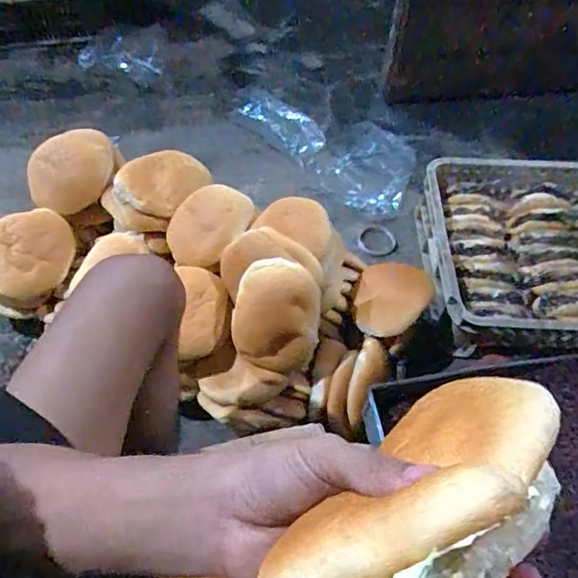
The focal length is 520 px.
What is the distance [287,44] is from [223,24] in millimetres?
233

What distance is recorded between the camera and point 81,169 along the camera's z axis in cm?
101.1

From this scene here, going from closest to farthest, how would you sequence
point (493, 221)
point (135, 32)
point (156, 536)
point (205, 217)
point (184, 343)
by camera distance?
1. point (156, 536)
2. point (184, 343)
3. point (205, 217)
4. point (493, 221)
5. point (135, 32)

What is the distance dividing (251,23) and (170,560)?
1694mm

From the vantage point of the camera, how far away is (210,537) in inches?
9.25

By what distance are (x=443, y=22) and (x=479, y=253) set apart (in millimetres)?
657

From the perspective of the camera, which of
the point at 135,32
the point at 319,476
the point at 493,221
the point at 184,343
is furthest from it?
the point at 135,32

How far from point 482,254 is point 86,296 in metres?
0.84

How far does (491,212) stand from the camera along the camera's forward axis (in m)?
1.19

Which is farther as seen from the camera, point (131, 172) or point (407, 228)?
point (407, 228)

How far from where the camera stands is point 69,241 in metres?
0.93

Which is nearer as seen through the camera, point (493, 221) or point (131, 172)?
point (131, 172)

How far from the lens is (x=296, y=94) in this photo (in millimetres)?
1548

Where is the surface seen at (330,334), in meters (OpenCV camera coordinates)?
(0.077, 0.085, 0.977)

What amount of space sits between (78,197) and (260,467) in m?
0.95

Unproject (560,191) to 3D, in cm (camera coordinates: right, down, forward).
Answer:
(63.4, -22.8, 122.0)

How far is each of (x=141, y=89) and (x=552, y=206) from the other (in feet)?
4.24

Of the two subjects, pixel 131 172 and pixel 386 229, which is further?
pixel 386 229

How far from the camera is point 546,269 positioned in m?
1.11

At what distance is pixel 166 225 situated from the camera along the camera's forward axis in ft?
3.26

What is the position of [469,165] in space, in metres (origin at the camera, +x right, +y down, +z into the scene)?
(0.414, -0.284, 1.195)

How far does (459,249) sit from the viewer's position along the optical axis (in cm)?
111.9

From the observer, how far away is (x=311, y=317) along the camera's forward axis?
78.5cm
